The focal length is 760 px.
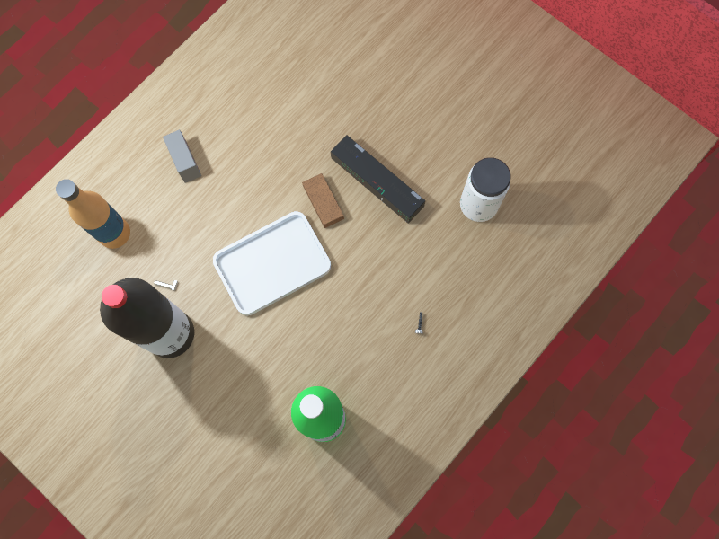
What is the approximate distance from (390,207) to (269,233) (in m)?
0.226

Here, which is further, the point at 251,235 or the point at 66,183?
the point at 251,235

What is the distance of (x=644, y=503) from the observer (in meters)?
2.043

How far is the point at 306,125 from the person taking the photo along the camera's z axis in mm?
1443

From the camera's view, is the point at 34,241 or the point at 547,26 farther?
the point at 547,26

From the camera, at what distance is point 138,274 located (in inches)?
54.07

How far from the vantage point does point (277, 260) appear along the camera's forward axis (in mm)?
1374

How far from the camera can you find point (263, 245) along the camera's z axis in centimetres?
138.1

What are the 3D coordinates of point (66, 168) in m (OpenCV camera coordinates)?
(-0.546, -0.189, 1.426)

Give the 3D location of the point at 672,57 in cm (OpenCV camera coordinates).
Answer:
(55.2, -37.5, 134.7)

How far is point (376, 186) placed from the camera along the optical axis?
1374mm

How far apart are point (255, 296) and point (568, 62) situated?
746 millimetres

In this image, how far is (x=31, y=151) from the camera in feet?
7.594

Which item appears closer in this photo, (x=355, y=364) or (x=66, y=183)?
(x=66, y=183)

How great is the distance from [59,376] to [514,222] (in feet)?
2.792

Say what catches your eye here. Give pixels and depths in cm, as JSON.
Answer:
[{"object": "box", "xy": [377, 179], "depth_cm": 137.8}]

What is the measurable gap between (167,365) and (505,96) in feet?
2.616

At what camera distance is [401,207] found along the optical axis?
4.474 feet
